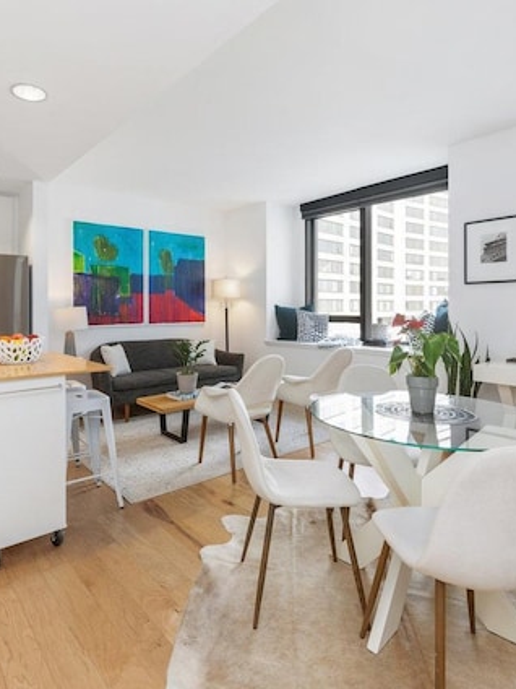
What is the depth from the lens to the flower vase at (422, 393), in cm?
197.9
